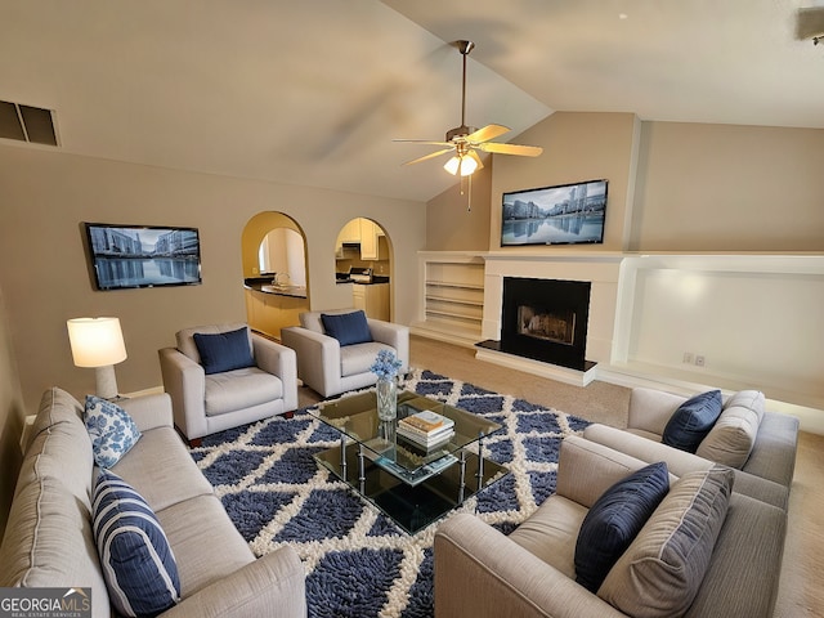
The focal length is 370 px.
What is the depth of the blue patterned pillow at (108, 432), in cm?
183.4
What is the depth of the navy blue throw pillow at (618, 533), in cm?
106.6
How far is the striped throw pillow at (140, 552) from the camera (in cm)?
100.7
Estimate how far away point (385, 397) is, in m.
2.426
